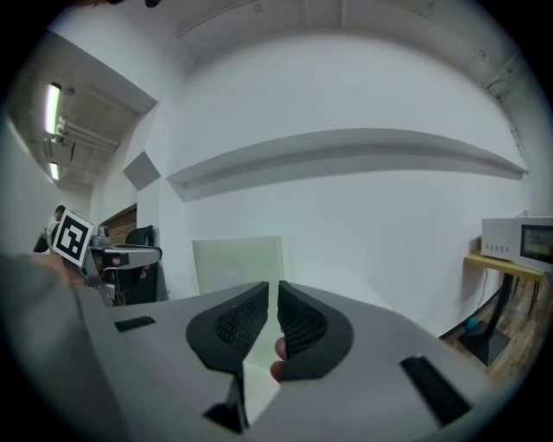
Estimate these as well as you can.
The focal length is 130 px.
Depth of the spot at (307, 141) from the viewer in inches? 22.0 in.
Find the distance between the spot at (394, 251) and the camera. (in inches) 20.9 in.
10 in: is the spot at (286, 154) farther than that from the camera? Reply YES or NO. YES.
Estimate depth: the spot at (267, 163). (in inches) 27.5 in.
